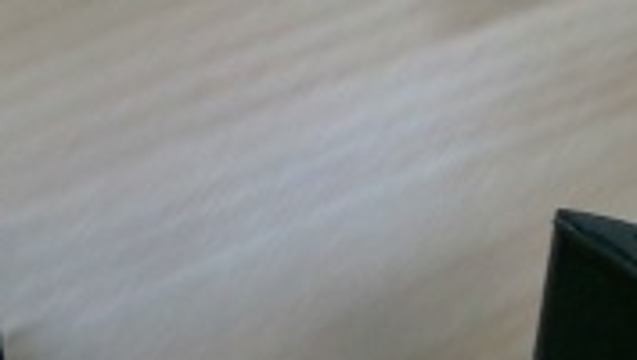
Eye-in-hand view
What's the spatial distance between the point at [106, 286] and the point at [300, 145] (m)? roughly 0.041 meters
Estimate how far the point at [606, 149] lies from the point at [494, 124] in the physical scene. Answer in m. I'd say 0.020 meters.
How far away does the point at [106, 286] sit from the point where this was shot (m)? Estimated at 0.111 meters.
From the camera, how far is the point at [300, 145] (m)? The depth is 0.132 meters.
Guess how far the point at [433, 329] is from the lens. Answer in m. 0.121 meters from the camera.
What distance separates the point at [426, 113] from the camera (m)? Somewhere near 0.143 meters.
